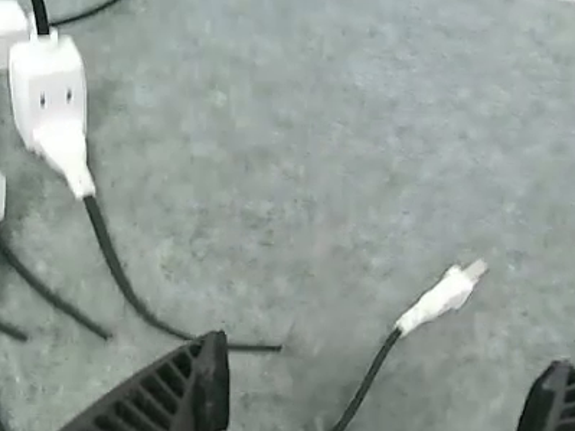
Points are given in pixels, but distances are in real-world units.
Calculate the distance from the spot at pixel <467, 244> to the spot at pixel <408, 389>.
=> 88 millimeters
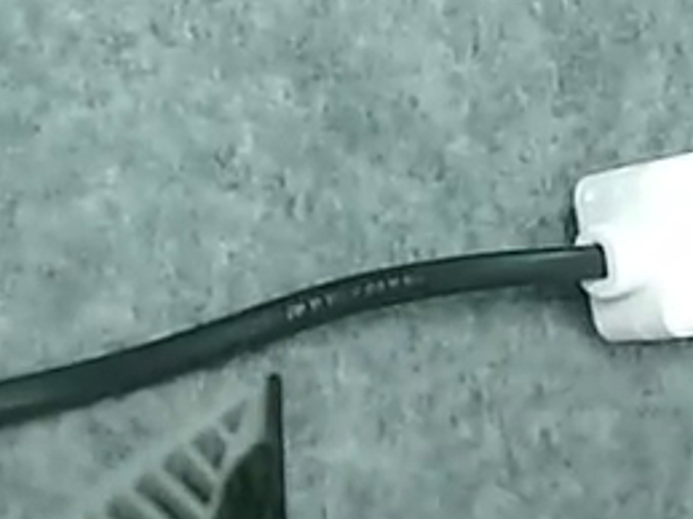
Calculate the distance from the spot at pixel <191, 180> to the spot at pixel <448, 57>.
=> 50 millimeters
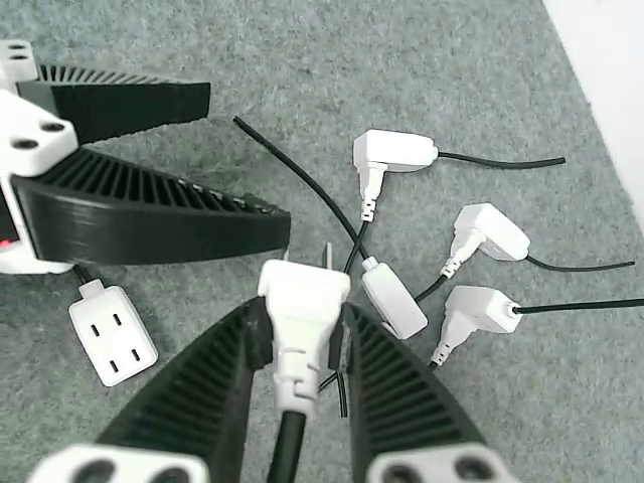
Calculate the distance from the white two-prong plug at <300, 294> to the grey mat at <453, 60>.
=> 289 millimeters
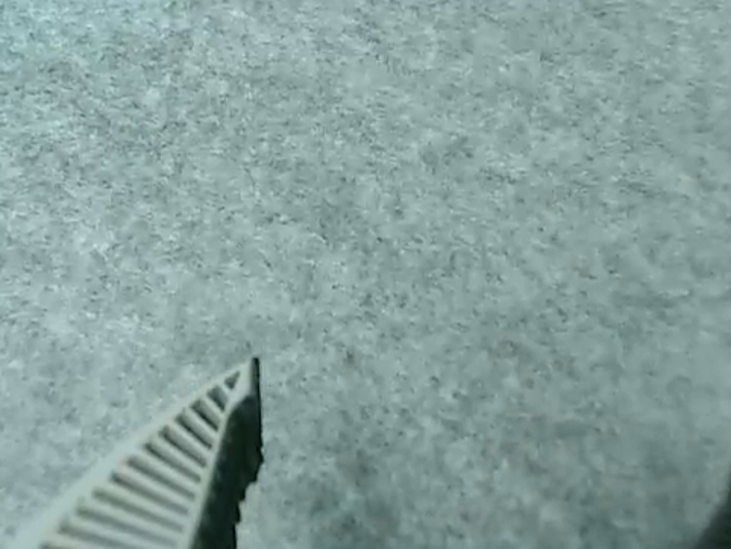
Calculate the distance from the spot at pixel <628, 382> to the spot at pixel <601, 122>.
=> 95 millimeters
